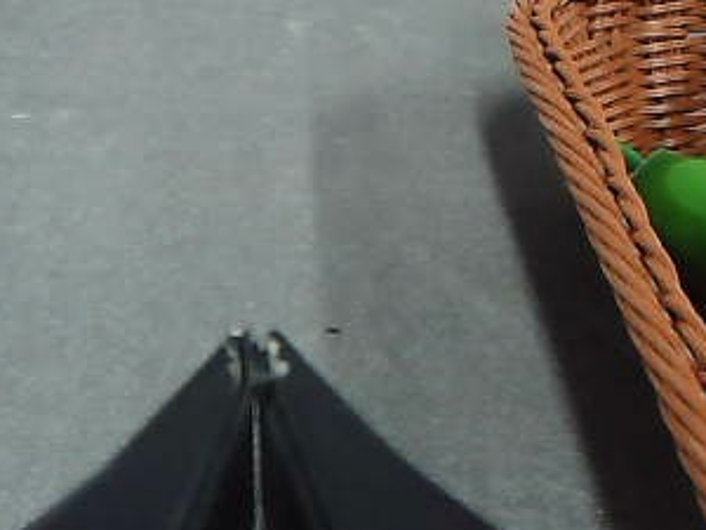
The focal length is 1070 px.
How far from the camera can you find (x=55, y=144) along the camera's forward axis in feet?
1.251

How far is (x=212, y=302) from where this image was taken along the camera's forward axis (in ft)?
1.045

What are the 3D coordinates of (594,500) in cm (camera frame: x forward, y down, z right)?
(27.1, 5.6, 5.7)

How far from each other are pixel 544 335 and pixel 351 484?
0.743 feet

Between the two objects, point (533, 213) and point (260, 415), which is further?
point (533, 213)

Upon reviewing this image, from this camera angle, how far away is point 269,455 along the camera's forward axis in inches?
4.38

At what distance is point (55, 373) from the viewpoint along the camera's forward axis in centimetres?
29.4

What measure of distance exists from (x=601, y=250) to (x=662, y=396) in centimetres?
4.4

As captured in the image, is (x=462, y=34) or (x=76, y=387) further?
(x=462, y=34)

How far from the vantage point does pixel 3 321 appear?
12.17 inches

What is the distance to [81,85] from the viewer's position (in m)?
0.416

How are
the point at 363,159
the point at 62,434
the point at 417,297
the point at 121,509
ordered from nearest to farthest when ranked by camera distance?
the point at 121,509 < the point at 62,434 < the point at 417,297 < the point at 363,159

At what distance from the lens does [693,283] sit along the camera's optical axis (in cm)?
29.4

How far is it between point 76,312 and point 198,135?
102 millimetres

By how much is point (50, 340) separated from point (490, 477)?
127 mm

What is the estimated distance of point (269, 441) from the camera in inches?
4.34

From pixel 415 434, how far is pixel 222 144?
0.148 meters

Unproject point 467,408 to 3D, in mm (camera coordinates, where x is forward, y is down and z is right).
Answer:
(291, 37, 30)

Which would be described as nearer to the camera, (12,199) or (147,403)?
(147,403)

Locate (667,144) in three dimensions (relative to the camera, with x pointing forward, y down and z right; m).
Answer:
(0.366, -0.041, 0.104)

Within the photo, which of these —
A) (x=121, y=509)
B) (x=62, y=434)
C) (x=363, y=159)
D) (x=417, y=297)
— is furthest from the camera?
(x=363, y=159)

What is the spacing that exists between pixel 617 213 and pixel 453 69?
19.5 centimetres

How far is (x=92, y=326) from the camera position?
0.309m
